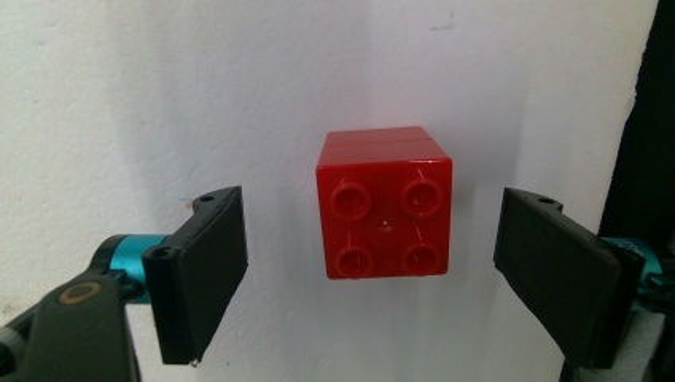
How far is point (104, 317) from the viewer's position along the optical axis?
0.180ft

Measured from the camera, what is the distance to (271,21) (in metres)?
0.11

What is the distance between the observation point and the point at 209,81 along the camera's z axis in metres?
0.12

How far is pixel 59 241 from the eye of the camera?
0.459ft

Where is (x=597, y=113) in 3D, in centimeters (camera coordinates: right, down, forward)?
(8.4, -2.5, 11.1)

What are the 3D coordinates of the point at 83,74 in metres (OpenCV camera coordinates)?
(-0.086, -0.040, 0.116)

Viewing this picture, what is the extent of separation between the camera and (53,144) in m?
0.12

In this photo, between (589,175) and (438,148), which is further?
(589,175)

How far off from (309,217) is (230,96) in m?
0.05

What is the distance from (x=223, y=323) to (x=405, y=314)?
0.08m

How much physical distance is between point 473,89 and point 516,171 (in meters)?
0.03

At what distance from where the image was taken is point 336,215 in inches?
3.05

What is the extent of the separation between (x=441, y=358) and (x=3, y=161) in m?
0.19

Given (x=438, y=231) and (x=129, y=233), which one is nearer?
(x=438, y=231)

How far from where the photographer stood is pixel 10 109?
0.399 ft

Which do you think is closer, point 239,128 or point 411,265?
point 411,265

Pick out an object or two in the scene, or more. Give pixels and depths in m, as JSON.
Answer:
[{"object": "red four-stud brick", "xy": [384, 204], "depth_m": 0.079}, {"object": "white table", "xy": [120, 96], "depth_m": 0.118}]

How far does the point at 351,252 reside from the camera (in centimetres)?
8.3
